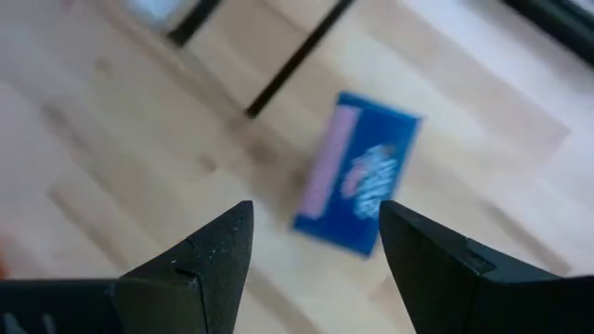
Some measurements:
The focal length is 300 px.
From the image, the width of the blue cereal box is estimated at 0.039 m.
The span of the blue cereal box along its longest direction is 0.069 m.
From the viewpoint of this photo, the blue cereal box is 0.143 m away.
